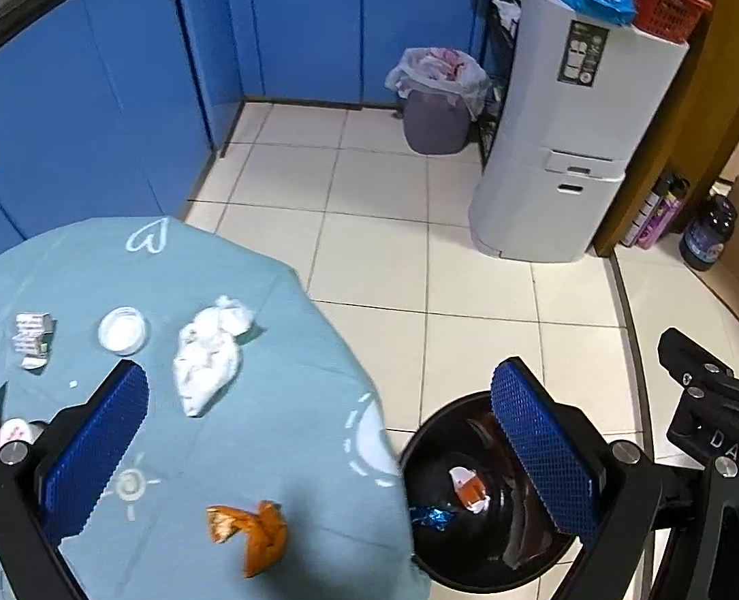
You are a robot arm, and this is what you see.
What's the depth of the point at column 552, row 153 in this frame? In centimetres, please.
83.1 cm
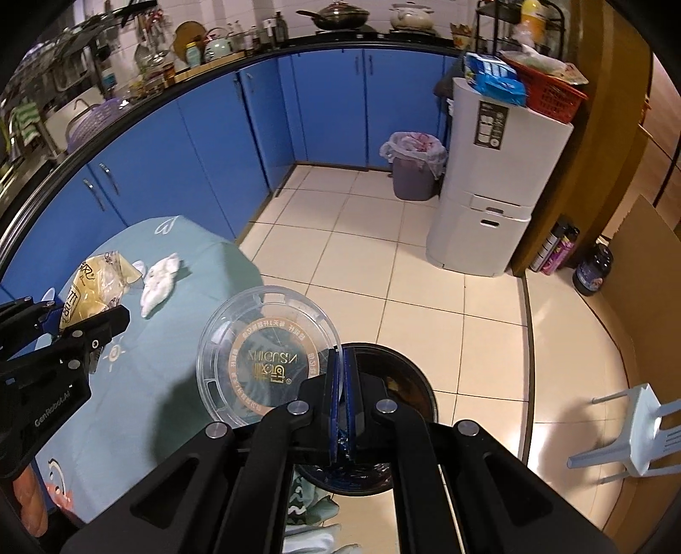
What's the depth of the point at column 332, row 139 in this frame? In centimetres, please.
132.1 cm
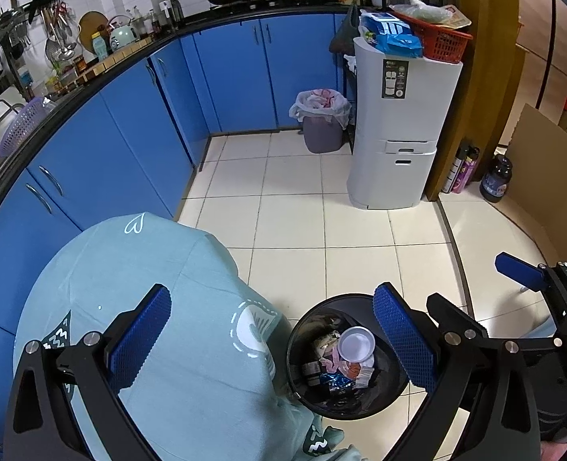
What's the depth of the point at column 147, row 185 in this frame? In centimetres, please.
91.0 cm
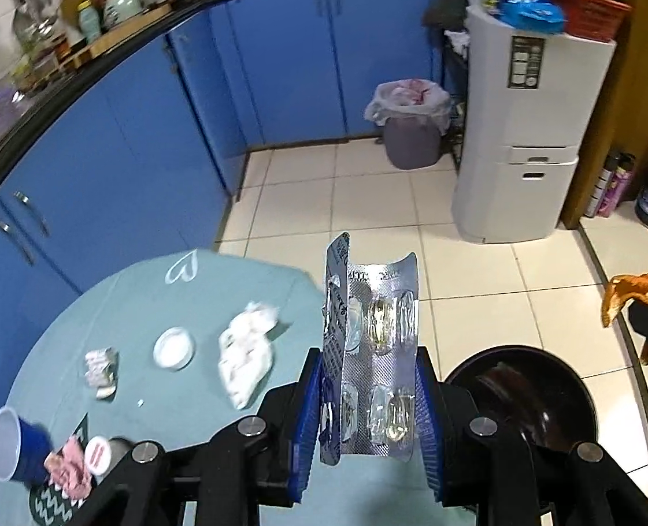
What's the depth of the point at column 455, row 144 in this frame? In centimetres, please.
131.2 cm
